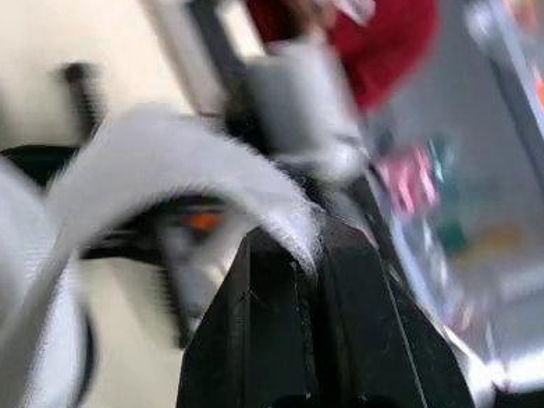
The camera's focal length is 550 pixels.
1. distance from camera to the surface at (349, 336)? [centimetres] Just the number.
6.4
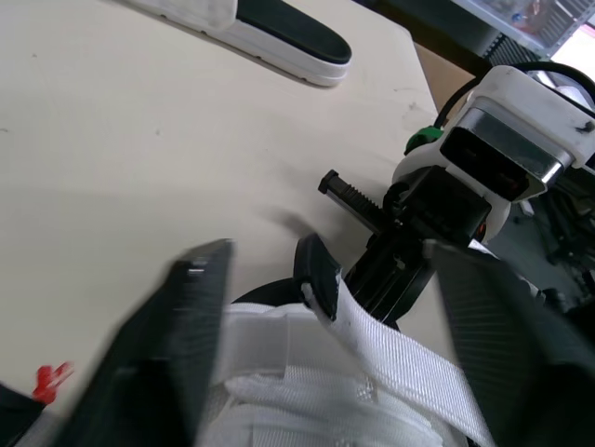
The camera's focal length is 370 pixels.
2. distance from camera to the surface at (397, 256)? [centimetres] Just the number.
18.0
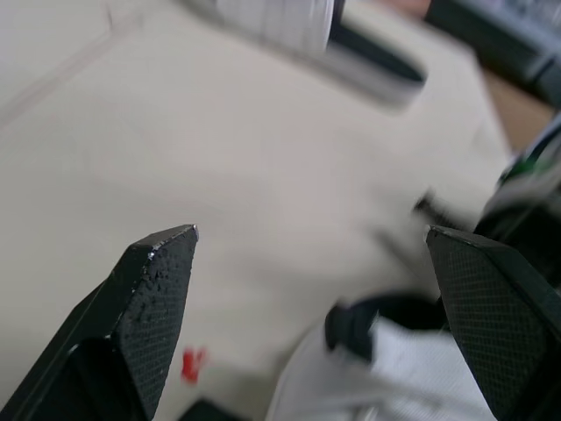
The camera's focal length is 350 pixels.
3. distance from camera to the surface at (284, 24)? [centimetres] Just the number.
30.6
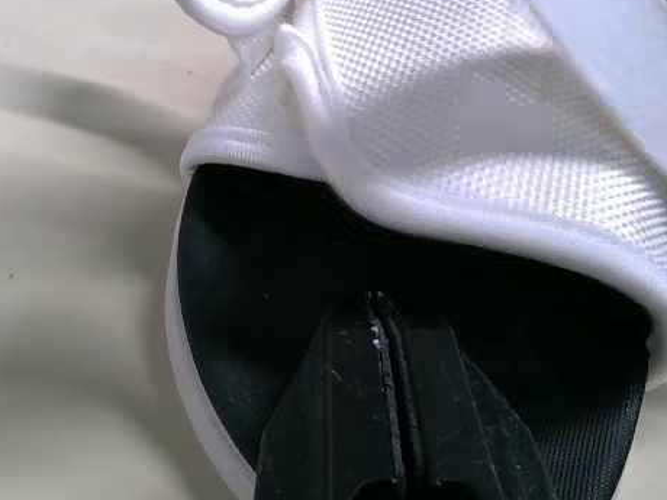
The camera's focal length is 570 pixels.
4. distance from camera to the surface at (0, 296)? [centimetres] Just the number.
11.2
